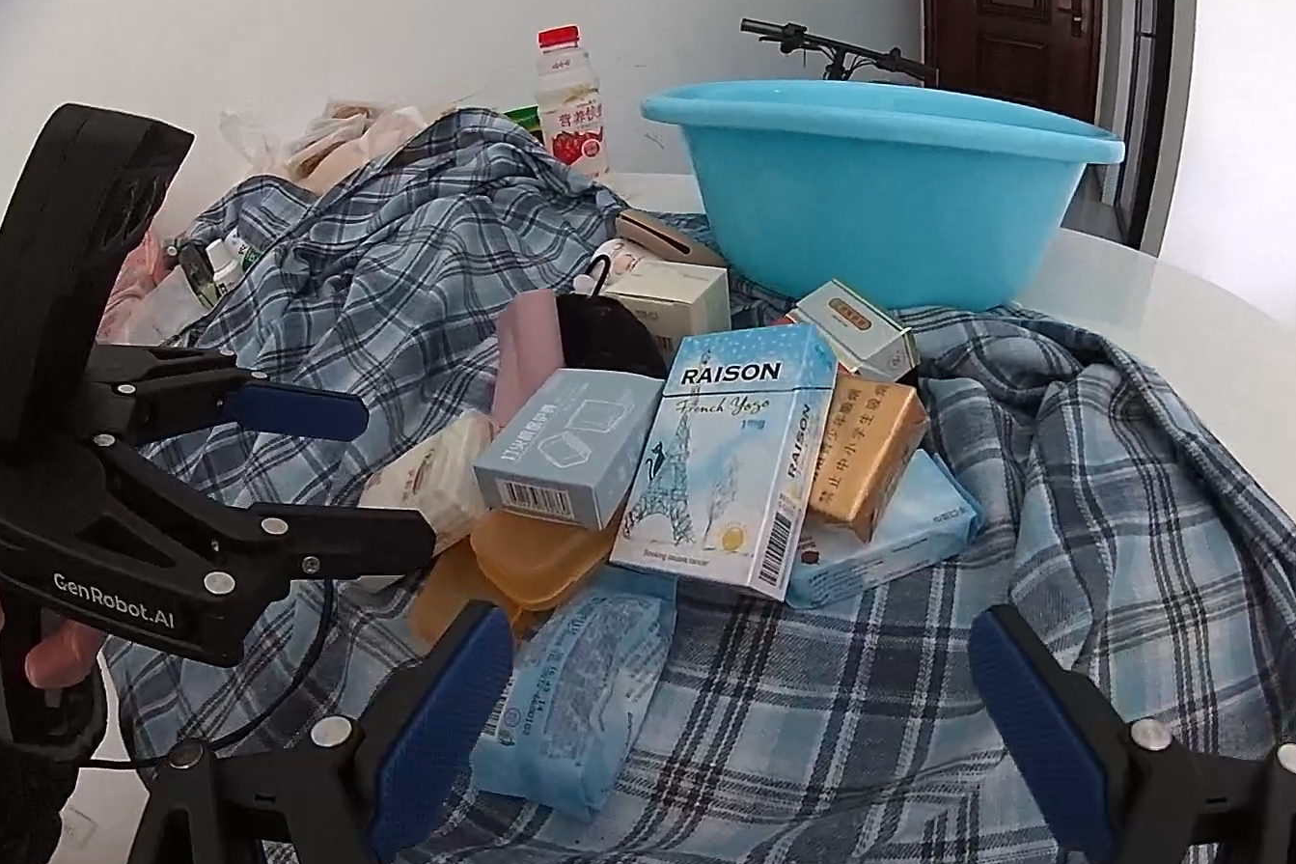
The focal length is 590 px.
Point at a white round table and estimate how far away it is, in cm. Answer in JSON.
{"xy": [1223, 373], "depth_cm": 29.0}
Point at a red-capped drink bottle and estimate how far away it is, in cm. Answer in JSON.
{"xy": [571, 102], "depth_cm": 48.7}
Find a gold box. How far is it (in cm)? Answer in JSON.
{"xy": [861, 450], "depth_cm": 18.5}
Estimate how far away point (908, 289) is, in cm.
29.2
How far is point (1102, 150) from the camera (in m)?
0.222
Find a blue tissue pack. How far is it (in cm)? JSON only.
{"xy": [576, 693], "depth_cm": 15.3}
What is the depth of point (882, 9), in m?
2.400
